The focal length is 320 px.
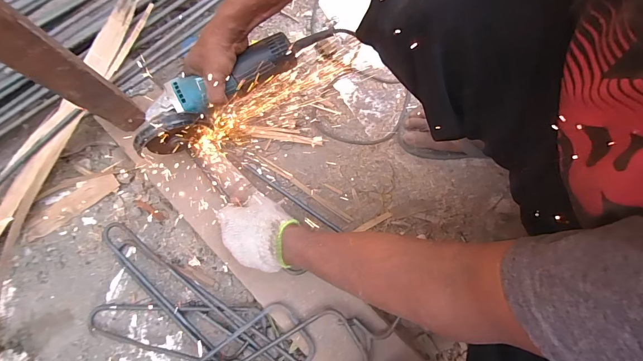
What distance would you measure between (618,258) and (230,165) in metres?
0.468

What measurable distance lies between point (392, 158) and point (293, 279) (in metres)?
0.279

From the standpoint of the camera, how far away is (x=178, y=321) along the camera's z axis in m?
0.506

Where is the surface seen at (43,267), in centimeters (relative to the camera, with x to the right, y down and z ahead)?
(-47.5, 14.8, 54.0)

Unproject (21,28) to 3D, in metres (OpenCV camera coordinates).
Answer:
(-0.305, -0.155, 0.321)

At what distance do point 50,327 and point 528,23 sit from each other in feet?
2.475

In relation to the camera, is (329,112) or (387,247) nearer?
(387,247)

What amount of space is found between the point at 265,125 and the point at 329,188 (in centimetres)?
16.9

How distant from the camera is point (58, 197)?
571mm

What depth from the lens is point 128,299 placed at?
534 millimetres

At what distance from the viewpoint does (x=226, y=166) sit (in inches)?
20.16

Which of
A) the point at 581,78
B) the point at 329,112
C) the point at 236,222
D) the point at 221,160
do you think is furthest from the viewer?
the point at 329,112

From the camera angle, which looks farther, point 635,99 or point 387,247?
point 387,247

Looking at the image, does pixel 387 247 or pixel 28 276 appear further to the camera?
pixel 28 276

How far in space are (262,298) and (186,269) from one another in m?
0.160

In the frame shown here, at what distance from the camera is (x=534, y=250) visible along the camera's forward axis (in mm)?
207

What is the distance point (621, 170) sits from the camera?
18.3 centimetres

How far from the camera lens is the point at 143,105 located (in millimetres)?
552

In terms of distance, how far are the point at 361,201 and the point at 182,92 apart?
13.44 inches

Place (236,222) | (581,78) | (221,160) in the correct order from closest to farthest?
(581,78) → (236,222) → (221,160)

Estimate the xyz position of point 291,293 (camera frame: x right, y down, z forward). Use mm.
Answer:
(-45, 171, 479)

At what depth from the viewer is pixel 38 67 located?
35.6cm

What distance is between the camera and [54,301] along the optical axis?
1.718 ft
